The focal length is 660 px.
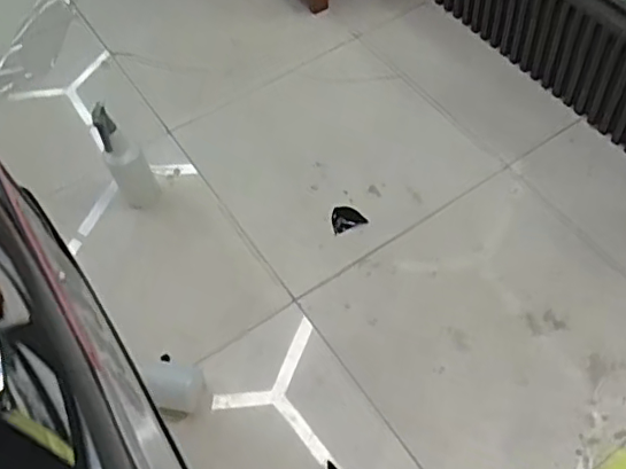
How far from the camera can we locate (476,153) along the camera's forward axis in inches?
63.56

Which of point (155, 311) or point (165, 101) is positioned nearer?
point (155, 311)

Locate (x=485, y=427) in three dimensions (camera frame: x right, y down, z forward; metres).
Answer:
(0.314, 0.351, 1.192)

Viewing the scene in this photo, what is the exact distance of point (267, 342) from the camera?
1369 mm

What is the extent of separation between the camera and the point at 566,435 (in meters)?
1.179

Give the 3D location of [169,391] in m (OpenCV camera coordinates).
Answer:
(-0.263, 0.289, 1.236)

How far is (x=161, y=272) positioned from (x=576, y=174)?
0.945 metres

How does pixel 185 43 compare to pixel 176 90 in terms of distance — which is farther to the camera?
pixel 185 43

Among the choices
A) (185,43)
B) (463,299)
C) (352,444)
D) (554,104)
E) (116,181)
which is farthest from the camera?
(185,43)

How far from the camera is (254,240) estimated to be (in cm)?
151.8

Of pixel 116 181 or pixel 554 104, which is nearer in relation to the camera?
pixel 116 181

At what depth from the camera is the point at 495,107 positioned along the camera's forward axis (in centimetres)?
171.7

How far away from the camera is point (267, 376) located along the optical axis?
4.404ft

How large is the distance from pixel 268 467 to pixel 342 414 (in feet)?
0.541

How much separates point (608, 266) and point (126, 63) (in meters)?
1.332

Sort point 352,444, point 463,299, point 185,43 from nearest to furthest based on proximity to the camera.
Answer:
point 352,444, point 463,299, point 185,43

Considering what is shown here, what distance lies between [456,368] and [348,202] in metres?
0.458

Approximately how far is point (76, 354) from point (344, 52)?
1436 millimetres

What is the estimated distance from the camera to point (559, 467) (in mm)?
1133

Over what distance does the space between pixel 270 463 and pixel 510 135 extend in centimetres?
103.2

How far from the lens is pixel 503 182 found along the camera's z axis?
144.3 centimetres

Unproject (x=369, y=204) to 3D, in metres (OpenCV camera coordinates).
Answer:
(0.129, -0.068, 1.500)

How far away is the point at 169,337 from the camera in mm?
1352
